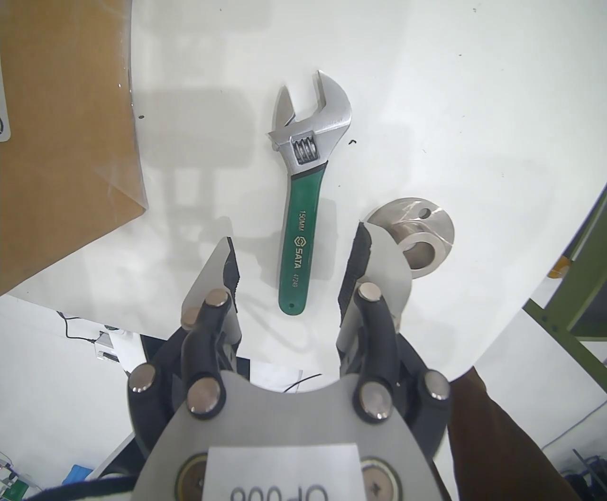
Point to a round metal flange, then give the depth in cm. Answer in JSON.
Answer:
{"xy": [415, 235], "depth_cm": 12.3}

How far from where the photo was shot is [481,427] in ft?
1.369

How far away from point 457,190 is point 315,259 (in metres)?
0.100

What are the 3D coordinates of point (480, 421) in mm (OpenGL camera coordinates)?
(398, -370, -427)

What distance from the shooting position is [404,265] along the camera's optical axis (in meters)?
0.096

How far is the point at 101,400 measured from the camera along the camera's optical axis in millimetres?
1410

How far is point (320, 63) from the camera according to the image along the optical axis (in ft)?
0.364

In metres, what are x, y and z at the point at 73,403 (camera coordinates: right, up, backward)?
(-1.522, -1.125, -1.483)

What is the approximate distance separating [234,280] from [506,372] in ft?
5.428

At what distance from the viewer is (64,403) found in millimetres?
1494

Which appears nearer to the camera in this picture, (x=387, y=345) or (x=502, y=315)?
(x=387, y=345)

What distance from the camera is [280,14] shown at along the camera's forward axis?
10.3 cm

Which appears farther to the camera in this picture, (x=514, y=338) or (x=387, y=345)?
(x=514, y=338)

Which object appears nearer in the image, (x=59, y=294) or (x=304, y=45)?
(x=304, y=45)

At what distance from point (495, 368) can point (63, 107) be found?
167.3cm

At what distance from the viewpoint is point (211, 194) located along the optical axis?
0.150m

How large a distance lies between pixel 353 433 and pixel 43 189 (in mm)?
137

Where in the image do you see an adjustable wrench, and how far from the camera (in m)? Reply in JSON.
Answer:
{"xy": [303, 205], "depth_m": 0.138}

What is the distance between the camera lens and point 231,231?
0.525 ft
